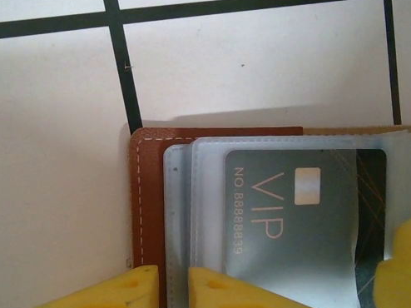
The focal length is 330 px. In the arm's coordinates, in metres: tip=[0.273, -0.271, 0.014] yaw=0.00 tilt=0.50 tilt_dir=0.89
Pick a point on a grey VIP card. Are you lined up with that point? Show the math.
Grey VIP card: at (286, 220)
Spot straight below the gripper: (173, 282)
Gap right in the picture ≈ 0.031 m
Gap up in the picture ≈ 0.017 m
Picture right, in the arm's axes = (cos(yaw), sin(yaw)) = (cos(0.00), sin(0.00)) = (1.000, 0.000)
Picture up, in the arm's axes = (-sin(yaw), cos(yaw)) = (0.000, 1.000)
Move = gap right × picture right + gap up × picture up = 0.031 × (1.000, 0.000) + 0.017 × (0.000, 1.000) = (0.031, 0.017) m
New position = tip + move = (0.273, -0.271) + (0.031, 0.017) = (0.304, -0.254) m
Length of the move = √(0.031² + 0.017²) = 0.035 m
Lined up (within 0.02 m)? 0.035 ≥ 0.02, so no
